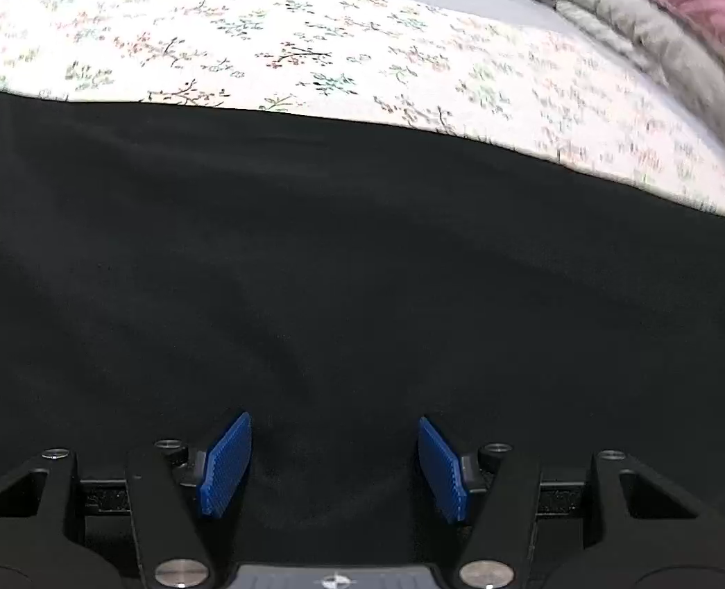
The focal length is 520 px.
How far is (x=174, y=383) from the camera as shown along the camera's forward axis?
0.484 feet

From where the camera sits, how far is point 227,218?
0.192 metres

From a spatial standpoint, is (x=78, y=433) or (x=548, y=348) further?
(x=548, y=348)

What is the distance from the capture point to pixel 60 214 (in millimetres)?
174

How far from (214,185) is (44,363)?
0.320ft

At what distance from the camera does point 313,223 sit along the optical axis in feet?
0.655

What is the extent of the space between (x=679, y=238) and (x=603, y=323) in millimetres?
95

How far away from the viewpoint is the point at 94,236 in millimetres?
172

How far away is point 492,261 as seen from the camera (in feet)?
0.684

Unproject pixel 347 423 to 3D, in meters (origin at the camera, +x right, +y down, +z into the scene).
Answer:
(-0.004, 0.038, 0.153)

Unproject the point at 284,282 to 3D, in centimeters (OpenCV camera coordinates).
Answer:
(-2.7, -0.4, 18.1)

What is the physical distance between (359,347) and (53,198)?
5.22 inches

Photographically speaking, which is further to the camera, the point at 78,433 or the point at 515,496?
the point at 78,433

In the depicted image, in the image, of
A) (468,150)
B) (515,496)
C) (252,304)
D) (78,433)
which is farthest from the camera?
(468,150)

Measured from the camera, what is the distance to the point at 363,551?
0.127 meters

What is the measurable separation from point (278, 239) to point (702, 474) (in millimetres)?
185

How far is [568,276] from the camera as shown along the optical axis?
0.697ft
